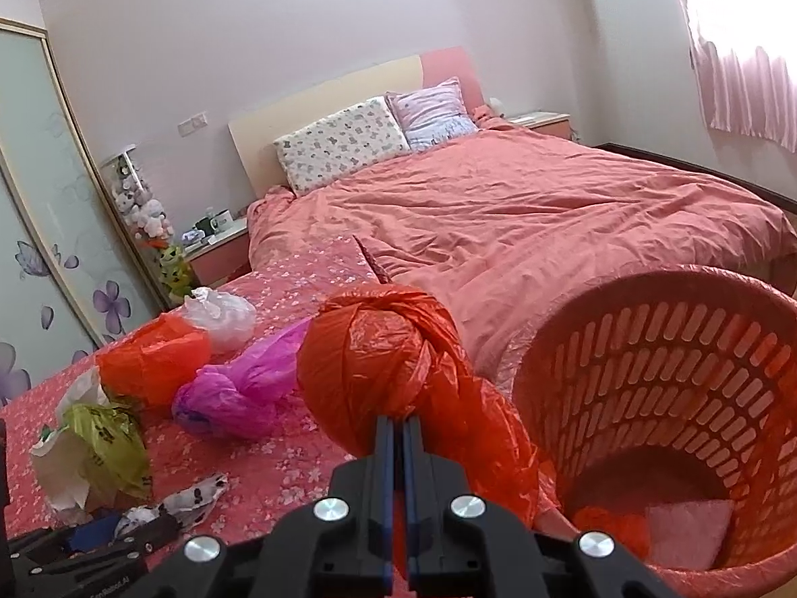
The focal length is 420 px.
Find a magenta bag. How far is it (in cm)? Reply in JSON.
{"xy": [232, 398], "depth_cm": 24.7}
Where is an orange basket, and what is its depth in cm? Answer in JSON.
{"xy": [704, 374], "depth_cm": 31.9}
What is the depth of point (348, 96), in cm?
208.9
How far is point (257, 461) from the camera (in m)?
0.258
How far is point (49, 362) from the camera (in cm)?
120.7
